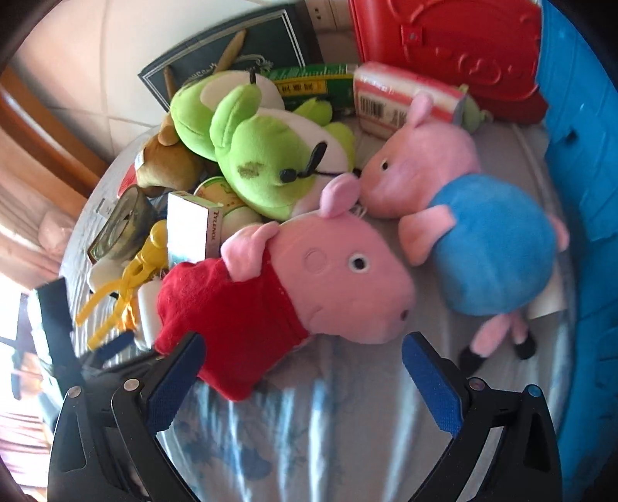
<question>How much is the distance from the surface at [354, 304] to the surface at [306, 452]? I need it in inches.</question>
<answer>Roughly 5.5 in</answer>
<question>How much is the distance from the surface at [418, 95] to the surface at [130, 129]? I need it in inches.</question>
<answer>Roughly 28.6 in</answer>
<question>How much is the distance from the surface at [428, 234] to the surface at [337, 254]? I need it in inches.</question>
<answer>Roughly 2.6 in</answer>
